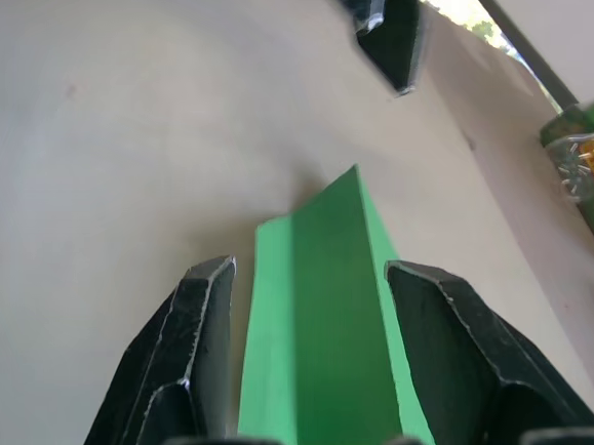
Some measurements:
- In three-dimensional space, how far apart are the spot at [354, 9] and the spot at [193, 330]? Roughly is fine.
- around 4 in
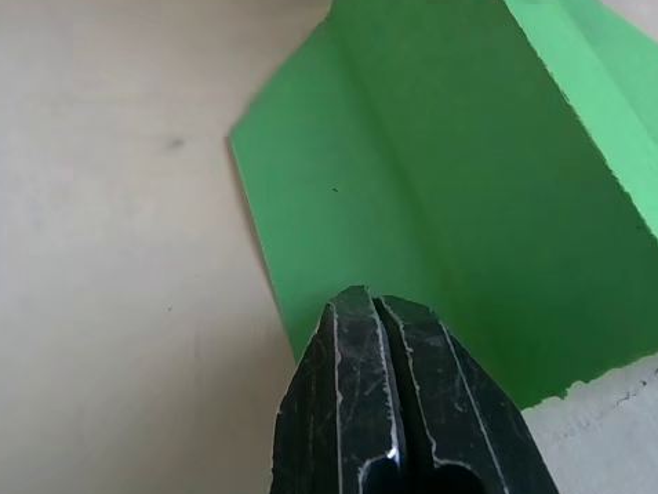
- In three-dimensional space, how far apart are the spot at [642, 203] and the spot at [178, 396]? Roughly is fine.
- around 3 in
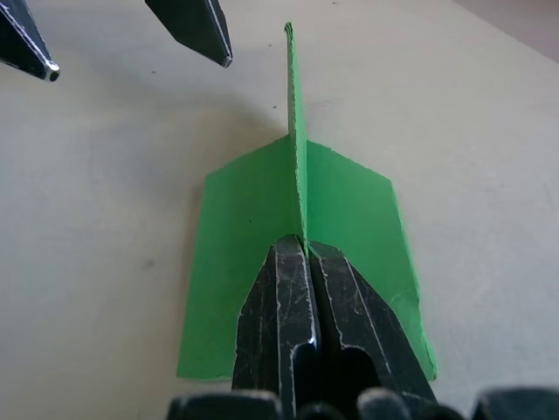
- In three-dimensional space, how far apart are the spot at [412, 225] and the spot at [524, 182]? Roughly is fine.
- around 2 in
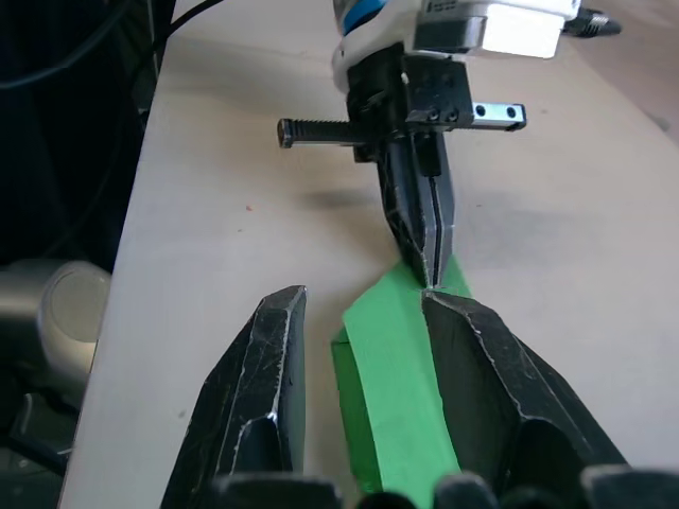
- In three-dimensional space, how far apart are the spot at [280, 367] and the spot at [46, 347]? Roughly is fine.
- around 12 in
